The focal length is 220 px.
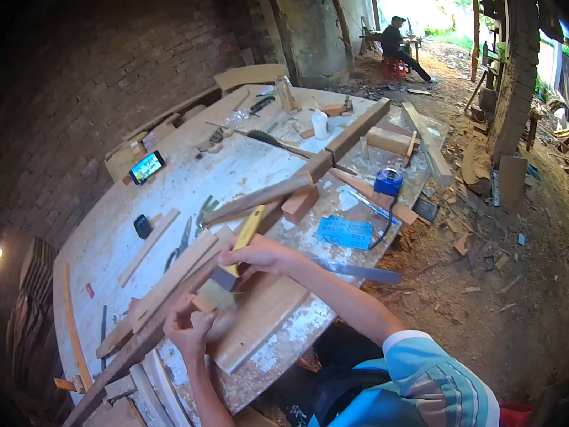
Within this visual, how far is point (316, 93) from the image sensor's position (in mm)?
921

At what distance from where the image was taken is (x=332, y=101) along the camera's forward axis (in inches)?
33.51

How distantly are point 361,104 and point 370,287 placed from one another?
931 millimetres

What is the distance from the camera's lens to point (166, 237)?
574mm

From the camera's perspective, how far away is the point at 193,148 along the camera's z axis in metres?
0.839

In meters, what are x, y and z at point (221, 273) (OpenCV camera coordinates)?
(-0.103, 0.096, 0.336)

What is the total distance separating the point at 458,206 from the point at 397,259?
26.02 inches

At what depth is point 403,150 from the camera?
1.690 ft

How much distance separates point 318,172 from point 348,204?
0.111 metres

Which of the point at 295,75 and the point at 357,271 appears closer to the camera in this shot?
the point at 357,271

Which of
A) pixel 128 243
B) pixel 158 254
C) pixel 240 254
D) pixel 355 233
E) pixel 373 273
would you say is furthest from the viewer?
pixel 128 243

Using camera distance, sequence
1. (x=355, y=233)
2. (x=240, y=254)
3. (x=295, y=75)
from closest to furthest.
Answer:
1. (x=240, y=254)
2. (x=355, y=233)
3. (x=295, y=75)

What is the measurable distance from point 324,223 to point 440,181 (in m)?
0.314

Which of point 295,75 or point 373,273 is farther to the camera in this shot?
point 295,75

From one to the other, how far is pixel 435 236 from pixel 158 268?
1.436m

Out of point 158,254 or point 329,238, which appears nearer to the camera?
point 329,238

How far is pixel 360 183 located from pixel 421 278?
927 millimetres

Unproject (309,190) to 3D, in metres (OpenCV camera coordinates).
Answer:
(0.056, -0.050, 0.481)

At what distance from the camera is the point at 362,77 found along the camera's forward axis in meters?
3.073

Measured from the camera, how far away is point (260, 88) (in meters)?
1.117

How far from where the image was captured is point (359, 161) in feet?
1.852

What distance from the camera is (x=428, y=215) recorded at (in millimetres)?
511

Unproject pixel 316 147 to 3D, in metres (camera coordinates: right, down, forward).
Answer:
(0.097, -0.205, 0.653)
